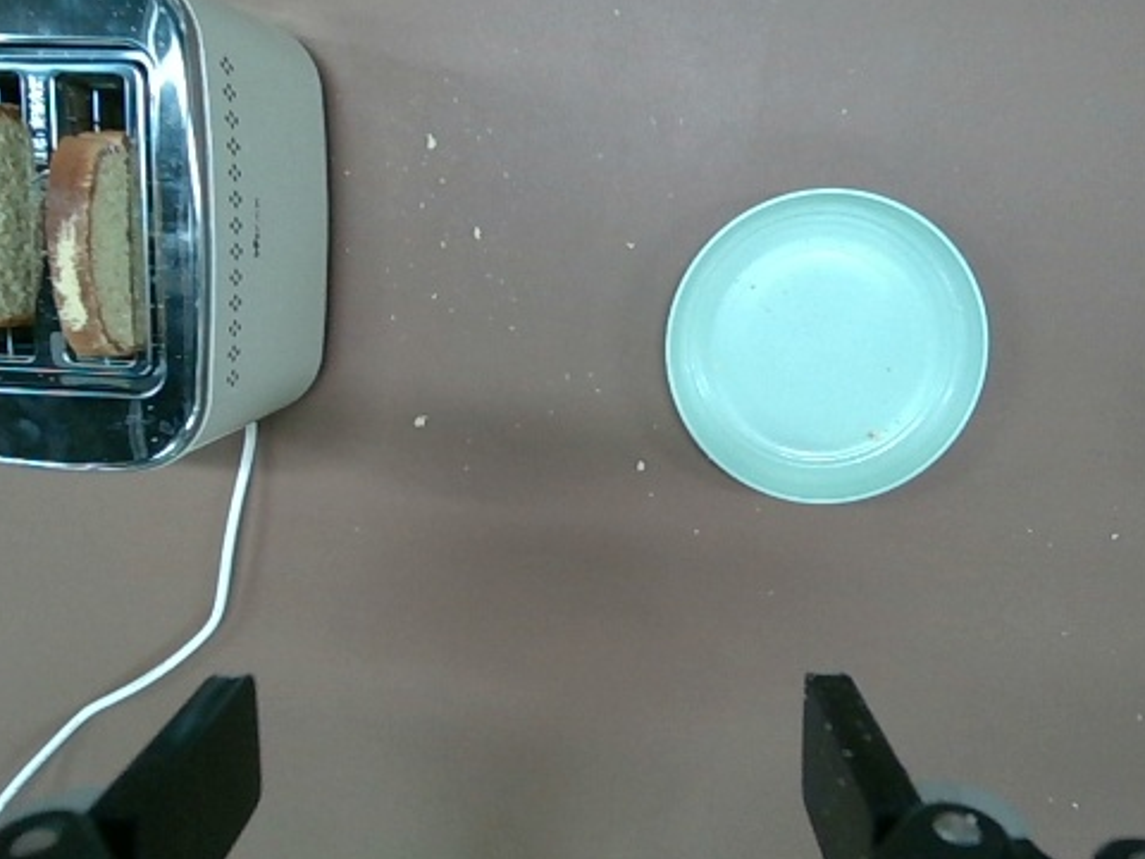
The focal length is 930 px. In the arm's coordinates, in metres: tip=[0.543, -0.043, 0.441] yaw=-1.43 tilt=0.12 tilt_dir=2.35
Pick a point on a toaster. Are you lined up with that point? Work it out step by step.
Toaster: pixel (94, 41)
Going straight down, the gripper lands at: (642, 330)
Error right in the image ≈ -0.241 m
Error up in the image ≈ 0.164 m
Image right, in the arm's axes = (cos(yaw), sin(yaw)) = (cos(-1.43), sin(-1.43)) = (0.140, -0.990)
Image up, in the arm's axes = (-sin(yaw), cos(yaw)) = (0.990, 0.140)
Move = error right × image right + error up × image up = -0.241 × (0.140, -0.990) + 0.164 × (0.990, 0.140) = (0.129, 0.262) m
Goal = tip + move = (0.543, -0.043) + (0.129, 0.262) = (0.672, 0.219) m
Length of the move = √(0.129² + 0.262²) = 0.292 m
Lined up (within 0.02 m)? 0.292 ≥ 0.02, so no
